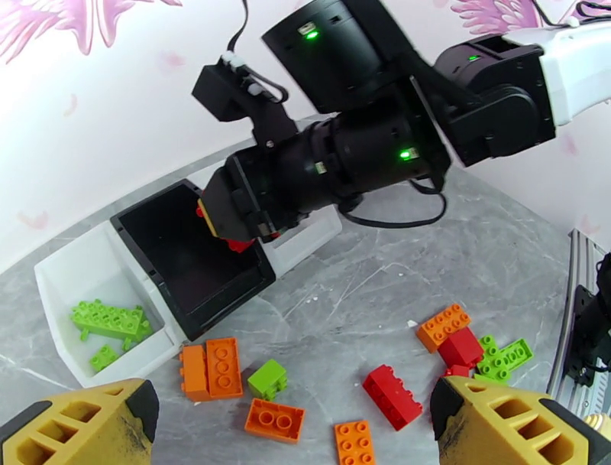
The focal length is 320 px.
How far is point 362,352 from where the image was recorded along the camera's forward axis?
325mm

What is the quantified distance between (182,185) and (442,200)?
435 mm

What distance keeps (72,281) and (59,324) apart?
0.099 m

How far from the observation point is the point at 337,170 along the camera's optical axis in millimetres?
192

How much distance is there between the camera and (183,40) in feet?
1.526

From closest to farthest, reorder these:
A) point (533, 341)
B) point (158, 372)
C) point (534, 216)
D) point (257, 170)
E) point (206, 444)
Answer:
point (257, 170)
point (206, 444)
point (158, 372)
point (533, 341)
point (534, 216)

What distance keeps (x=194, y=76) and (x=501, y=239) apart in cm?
63.0

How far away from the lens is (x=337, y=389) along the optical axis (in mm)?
294

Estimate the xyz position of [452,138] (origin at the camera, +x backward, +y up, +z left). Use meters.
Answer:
(-0.142, 0.053, -0.079)

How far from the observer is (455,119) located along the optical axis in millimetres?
133

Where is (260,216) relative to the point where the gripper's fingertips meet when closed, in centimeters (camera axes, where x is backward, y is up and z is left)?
(-12.5, 6.6, 2.6)

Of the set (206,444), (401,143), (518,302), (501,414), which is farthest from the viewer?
(518,302)

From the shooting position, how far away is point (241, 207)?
0.713 ft

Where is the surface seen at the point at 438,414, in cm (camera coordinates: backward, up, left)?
(-8.4, -5.6, -4.6)

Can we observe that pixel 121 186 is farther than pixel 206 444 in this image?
Yes

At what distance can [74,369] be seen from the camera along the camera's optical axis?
22.2 centimetres

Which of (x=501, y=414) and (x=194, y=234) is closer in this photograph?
(x=501, y=414)

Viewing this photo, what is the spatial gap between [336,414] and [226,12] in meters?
0.671

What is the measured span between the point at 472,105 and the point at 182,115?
0.550 meters

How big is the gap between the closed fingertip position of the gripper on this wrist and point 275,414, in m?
0.204

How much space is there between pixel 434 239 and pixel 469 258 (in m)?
0.063

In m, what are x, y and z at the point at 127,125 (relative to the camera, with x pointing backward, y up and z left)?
(-0.476, 0.205, 0.297)

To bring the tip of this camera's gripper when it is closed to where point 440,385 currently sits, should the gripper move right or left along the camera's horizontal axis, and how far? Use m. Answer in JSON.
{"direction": "right", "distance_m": 0.043}

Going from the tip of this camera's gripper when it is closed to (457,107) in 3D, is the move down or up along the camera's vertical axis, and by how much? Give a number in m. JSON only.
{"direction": "up", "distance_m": 0.115}

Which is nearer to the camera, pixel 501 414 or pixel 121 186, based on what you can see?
pixel 501 414

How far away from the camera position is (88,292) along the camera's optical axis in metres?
0.352

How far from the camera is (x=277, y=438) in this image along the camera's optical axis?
0.241 metres
